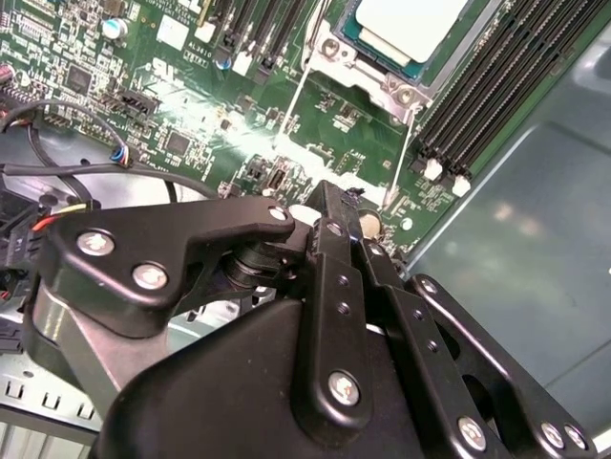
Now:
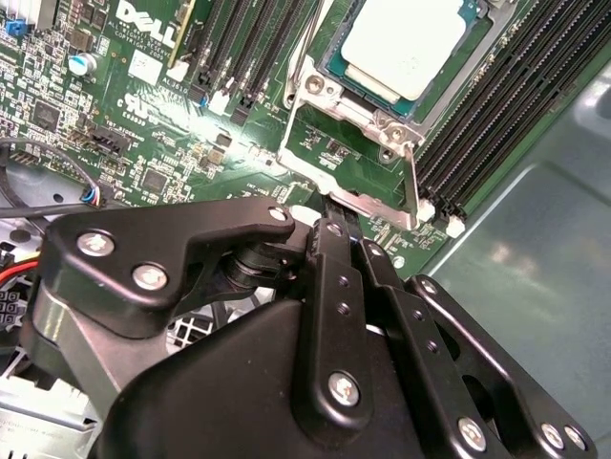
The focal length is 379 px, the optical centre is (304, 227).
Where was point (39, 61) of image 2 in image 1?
[74, 26]
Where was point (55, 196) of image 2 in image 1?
[82, 161]
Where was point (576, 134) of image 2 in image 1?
[575, 94]
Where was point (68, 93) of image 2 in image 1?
[100, 57]
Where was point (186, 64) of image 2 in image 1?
[213, 26]
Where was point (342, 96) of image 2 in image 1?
[356, 59]
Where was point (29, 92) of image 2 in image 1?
[63, 56]
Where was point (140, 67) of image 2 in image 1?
[168, 32]
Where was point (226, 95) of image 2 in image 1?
[249, 56]
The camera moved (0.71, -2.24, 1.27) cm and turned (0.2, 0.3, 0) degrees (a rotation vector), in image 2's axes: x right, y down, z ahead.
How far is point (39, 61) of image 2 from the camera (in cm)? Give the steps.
In image 1: (74, 26)
Lens distortion: small
Without the rotation = (74, 26) rotated by (-0.2, -0.3, 0) degrees = (72, 27)
Shift in y = 27 − 61 = -34 px
Pixels from centre = 27 − 227 = -200 px
Depth = (focal length × move down − pixels from centre × move ahead) / shift = (379 × (-2.24) − (-200) × 1.27) / (-34) = (-848.96 − (-254)) / (-34) = -594.96 / (-34) = 17.5 cm
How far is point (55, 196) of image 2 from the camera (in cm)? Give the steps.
In image 1: (82, 161)
Lens distortion: small
Without the rotation = (82, 161) rotated by (-0.2, -0.3, 0) degrees = (79, 162)
Shift in y = 162 − 196 = -34 px
Pixels from centre = 162 − 227 = -65 px
Depth = (focal length × move down − pixels from centre × move ahead) / shift = (379 × (-2.24) − (-65) × 1.27) / (-34) = (-848.96 − (-82.55)) / (-34) = -766.41 / (-34) = 22.5 cm
